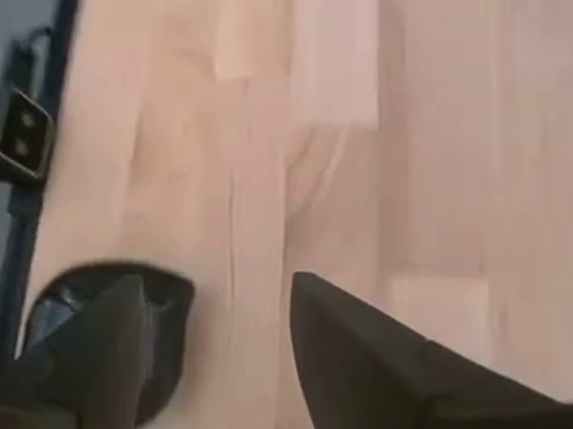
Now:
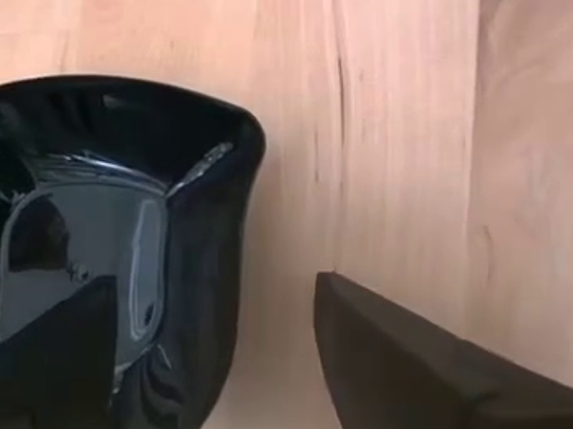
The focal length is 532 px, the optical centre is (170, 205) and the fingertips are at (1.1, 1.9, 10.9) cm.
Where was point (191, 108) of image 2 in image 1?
[164, 278]
